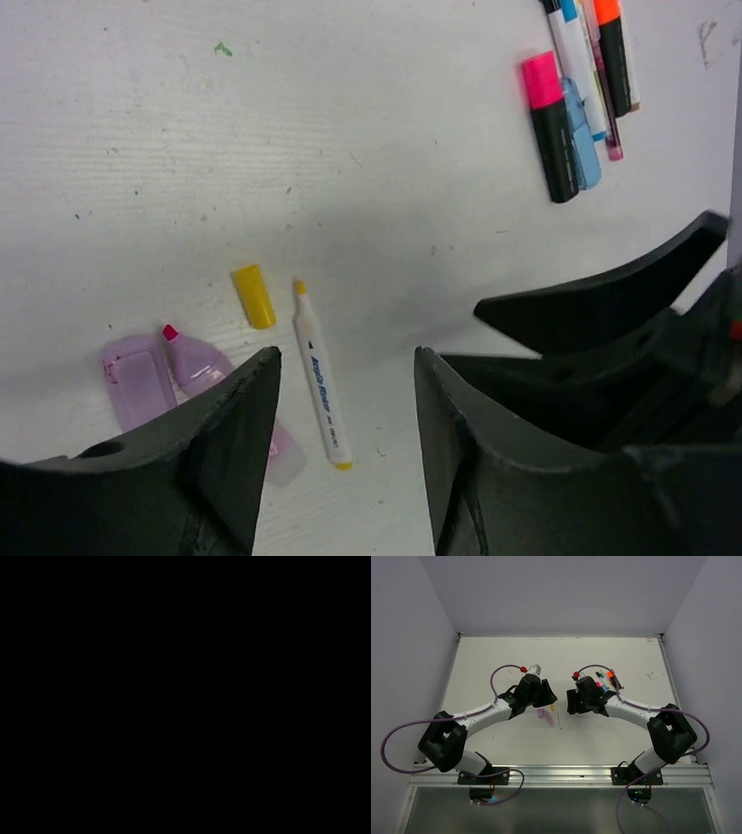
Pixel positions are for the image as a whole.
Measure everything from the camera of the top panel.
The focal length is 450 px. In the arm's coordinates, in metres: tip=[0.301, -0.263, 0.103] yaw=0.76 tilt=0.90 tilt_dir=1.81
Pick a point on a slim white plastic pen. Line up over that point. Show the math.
Slim white plastic pen: at (321, 375)
Where the gripper would land: (265, 316)
Error right in the picture ~ 0.032 m
Error up in the picture ~ -0.036 m
Picture right, in the arm's axes = (cos(yaw), sin(yaw)) = (cos(0.76), sin(0.76)) = (0.725, 0.689)
Picture up, in the arm's axes = (-sin(yaw), cos(yaw)) = (-0.689, 0.725)
Move = error right * picture right + error up * picture up = 0.032 * (0.725, 0.689) + (-0.036) * (-0.689, 0.725) = (0.048, -0.004) m
New position = tip + move = (0.301, -0.263) + (0.048, -0.004) = (0.349, -0.267) m
Distance to move = sqrt(0.048**2 + (-0.004)**2) = 0.048 m
Lined up before moving (within 0.02 m)? 0.048 >= 0.02, so no
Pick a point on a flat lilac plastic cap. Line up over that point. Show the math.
Flat lilac plastic cap: at (137, 383)
Where the gripper would land: (265, 316)
Error right in the picture ~ -0.058 m
Error up in the picture ~ -0.021 m
Picture right, in the arm's axes = (cos(yaw), sin(yaw)) = (cos(0.76), sin(0.76)) = (0.725, 0.689)
Picture up, in the arm's axes = (-sin(yaw), cos(yaw)) = (-0.689, 0.725)
Move = error right * picture right + error up * picture up = -0.058 * (0.725, 0.689) + (-0.021) * (-0.689, 0.725) = (-0.028, -0.055) m
New position = tip + move = (0.301, -0.263) + (-0.028, -0.055) = (0.273, -0.318) m
Distance to move = sqrt((-0.028)**2 + (-0.055)**2) = 0.062 m
Lined up before moving (within 0.02 m)? 0.062 >= 0.02, so no
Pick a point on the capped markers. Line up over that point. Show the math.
Capped markers: at (547, 129)
Where the gripper would land: (265, 316)
Error right in the picture ~ 0.202 m
Error up in the picture ~ 0.115 m
Picture right, in the arm's axes = (cos(yaw), sin(yaw)) = (cos(0.76), sin(0.76)) = (0.725, 0.689)
Picture up, in the arm's axes = (-sin(yaw), cos(yaw)) = (-0.689, 0.725)
Move = error right * picture right + error up * picture up = 0.202 * (0.725, 0.689) + 0.115 * (-0.689, 0.725) = (0.067, 0.223) m
New position = tip + move = (0.301, -0.263) + (0.067, 0.223) = (0.368, -0.040) m
Distance to move = sqrt(0.067**2 + 0.223**2) = 0.233 m
Lined up before moving (within 0.02 m)? 0.233 >= 0.02, so no
